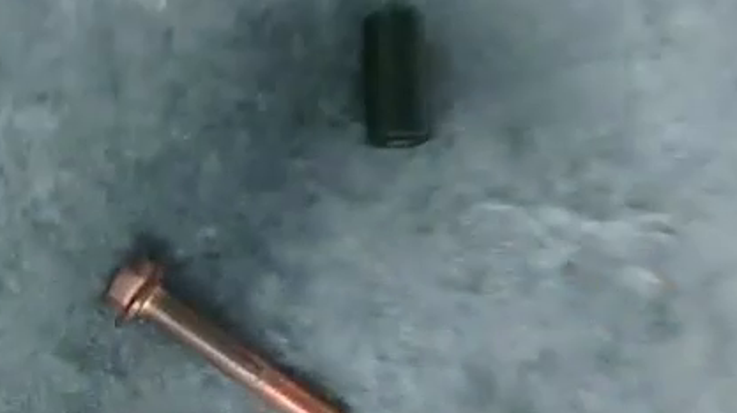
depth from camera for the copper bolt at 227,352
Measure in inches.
8.1 in
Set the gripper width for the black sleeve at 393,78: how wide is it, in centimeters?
1.7 cm
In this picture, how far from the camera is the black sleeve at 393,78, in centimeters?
21.0 cm
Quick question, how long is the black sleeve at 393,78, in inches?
1.5 in
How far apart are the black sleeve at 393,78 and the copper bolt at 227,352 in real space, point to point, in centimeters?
8.4 cm
